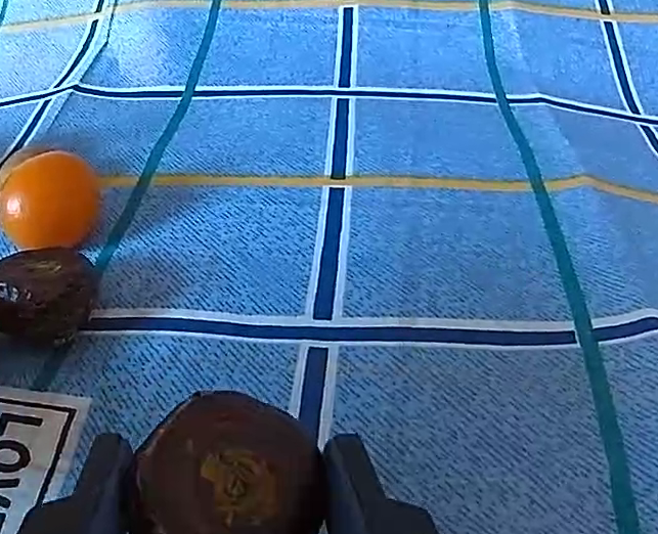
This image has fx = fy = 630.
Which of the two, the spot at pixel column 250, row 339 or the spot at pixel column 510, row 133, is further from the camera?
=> The spot at pixel column 510, row 133, I'd say.
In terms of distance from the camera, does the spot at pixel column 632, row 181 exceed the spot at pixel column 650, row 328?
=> Yep.
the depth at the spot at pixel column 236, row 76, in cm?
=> About 31.2 cm.
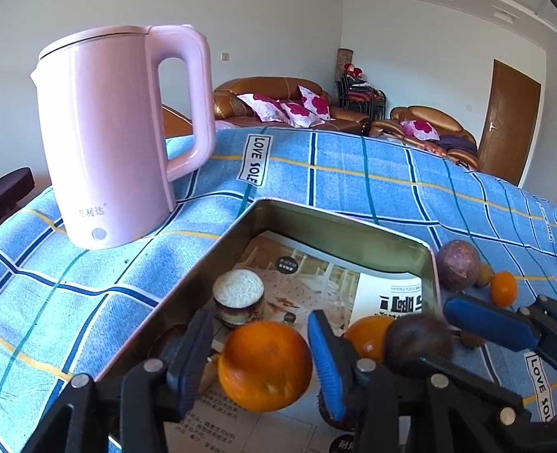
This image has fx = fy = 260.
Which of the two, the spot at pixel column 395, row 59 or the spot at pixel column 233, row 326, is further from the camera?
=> The spot at pixel column 395, row 59, I'd say.
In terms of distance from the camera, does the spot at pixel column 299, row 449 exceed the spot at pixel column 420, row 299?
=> Nope.
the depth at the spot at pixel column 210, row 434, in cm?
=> About 9.7 cm.
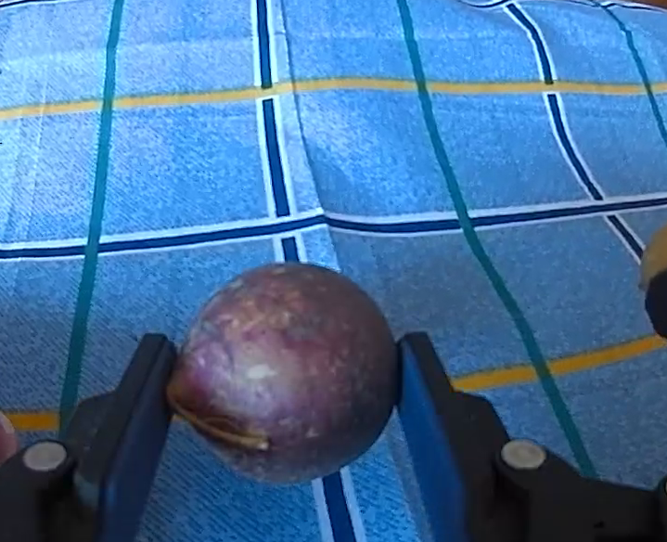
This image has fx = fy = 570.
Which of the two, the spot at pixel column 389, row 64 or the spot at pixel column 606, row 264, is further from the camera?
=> The spot at pixel column 389, row 64, I'd say.
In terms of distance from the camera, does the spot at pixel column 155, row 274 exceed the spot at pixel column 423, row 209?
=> Nope.
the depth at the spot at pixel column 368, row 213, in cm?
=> About 23.2 cm.
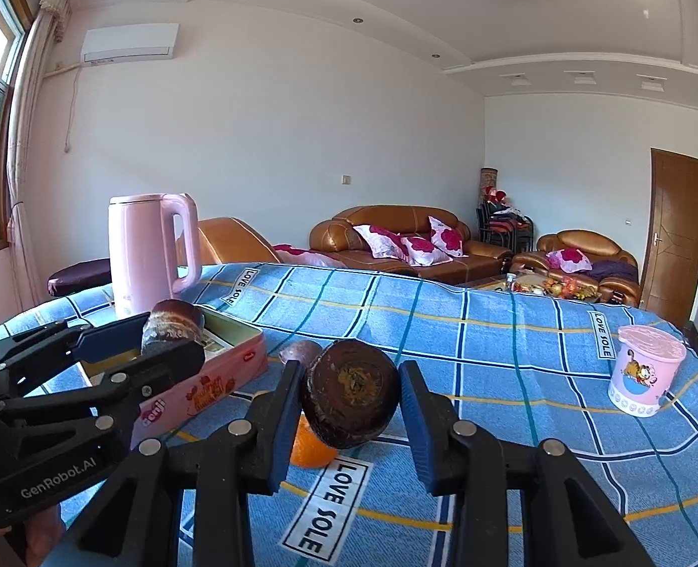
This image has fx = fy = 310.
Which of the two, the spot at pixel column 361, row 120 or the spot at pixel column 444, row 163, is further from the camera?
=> The spot at pixel column 444, row 163, I'd say.
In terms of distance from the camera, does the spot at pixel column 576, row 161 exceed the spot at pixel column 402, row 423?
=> Yep.
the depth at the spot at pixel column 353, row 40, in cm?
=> About 250.3 cm.
